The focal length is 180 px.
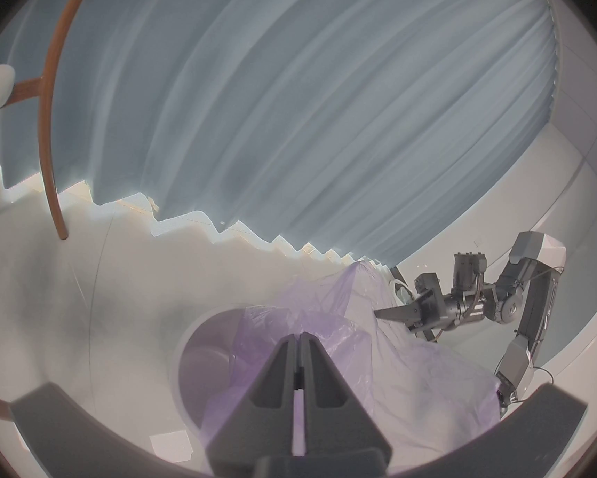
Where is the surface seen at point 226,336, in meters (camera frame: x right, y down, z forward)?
(-0.146, 0.199, 0.322)

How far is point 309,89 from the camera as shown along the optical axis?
0.37 meters

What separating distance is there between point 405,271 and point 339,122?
1.73 m

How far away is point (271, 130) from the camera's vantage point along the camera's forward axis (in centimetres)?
42.9

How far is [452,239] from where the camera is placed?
143.0 cm

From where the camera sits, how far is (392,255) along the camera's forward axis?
1475 millimetres

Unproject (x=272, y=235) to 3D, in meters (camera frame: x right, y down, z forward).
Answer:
(-0.106, -0.016, 0.721)

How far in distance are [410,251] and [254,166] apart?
5.403 ft

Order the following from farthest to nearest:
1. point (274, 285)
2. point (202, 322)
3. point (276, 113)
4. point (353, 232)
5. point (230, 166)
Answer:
point (353, 232) → point (274, 285) → point (230, 166) → point (276, 113) → point (202, 322)

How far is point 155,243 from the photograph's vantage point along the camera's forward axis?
45.3 cm

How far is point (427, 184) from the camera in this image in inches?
32.55

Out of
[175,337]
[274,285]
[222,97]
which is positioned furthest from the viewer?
[274,285]

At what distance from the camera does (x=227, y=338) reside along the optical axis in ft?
1.07

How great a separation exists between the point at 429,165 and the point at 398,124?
0.32 meters

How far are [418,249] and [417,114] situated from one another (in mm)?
1467

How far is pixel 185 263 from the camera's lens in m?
0.49

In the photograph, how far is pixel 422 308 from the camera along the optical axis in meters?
0.26

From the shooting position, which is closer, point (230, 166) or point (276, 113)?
point (276, 113)

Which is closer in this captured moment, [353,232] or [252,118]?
[252,118]

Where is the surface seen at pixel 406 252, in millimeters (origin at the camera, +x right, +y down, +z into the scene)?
(1026, 120, 1559)

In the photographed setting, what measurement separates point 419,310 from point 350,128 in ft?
1.70

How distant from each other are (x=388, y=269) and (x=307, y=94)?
5.911ft

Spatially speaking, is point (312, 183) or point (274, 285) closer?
point (312, 183)
